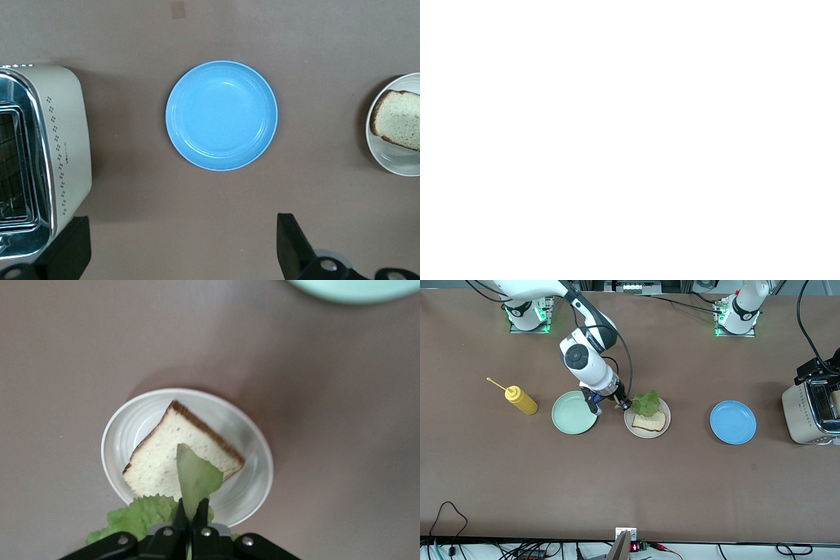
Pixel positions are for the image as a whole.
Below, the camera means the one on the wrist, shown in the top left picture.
Say how far the tool tip is from the toaster at (60, 149). A rough figure will do.
=> 32 cm
Estimate the left/right move needed to align the gripper with the blue plate at (221, 115). A rough figure will do.
=> Right by 4 cm
Along the approach axis, how far is the blue plate at (221, 115) ahead of the jaws? A rough figure will do.
=> 41 cm
